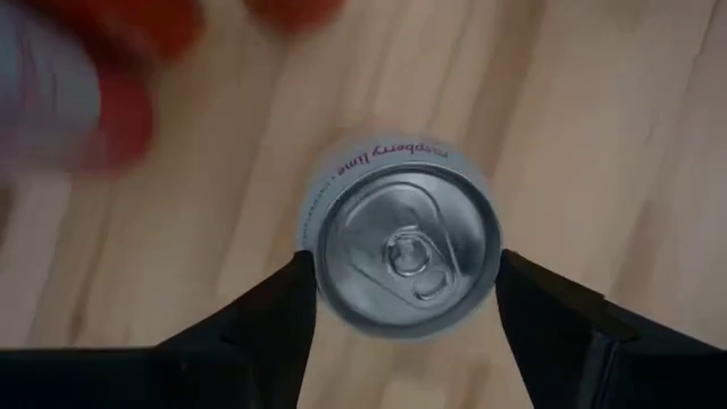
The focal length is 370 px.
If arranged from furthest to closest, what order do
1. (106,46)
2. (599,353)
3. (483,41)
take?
(483,41)
(106,46)
(599,353)

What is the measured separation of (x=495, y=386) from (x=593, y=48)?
0.223 m

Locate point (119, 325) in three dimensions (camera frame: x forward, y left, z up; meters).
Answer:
(0.203, 0.137, -0.065)

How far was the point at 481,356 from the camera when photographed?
0.765 ft

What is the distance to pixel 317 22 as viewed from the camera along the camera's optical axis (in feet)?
0.660

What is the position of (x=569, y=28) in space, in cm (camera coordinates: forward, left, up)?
(22.3, -12.5, 11.0)

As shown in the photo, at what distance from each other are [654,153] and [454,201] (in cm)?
21.1

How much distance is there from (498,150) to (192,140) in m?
0.177

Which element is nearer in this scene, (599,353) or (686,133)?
(599,353)

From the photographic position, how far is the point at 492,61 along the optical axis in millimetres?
219

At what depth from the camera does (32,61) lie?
119 mm

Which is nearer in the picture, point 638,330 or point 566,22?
point 638,330

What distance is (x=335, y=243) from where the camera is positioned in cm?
10.7

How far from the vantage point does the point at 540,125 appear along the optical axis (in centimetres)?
22.6

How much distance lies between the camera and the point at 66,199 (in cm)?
19.4

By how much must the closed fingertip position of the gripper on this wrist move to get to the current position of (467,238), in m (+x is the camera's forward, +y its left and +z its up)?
(0.000, -0.020, 0.010)

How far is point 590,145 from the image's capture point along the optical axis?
0.759 feet

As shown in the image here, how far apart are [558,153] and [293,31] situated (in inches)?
6.86

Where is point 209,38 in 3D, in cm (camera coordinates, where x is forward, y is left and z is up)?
(19.7, 8.4, 9.2)

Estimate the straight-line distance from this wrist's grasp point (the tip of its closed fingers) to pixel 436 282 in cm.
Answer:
1.2

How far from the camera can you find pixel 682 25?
0.232 meters

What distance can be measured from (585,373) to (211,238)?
7.44 inches

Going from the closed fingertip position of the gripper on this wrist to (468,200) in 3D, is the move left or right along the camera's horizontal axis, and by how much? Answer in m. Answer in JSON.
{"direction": "right", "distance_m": 0.020}

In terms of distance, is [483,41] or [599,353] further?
[483,41]

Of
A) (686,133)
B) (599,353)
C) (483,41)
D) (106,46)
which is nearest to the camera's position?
(599,353)

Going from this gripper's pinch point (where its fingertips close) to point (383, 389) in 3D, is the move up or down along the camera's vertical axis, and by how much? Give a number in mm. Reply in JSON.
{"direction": "down", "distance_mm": 93}

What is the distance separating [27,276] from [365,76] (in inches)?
8.36
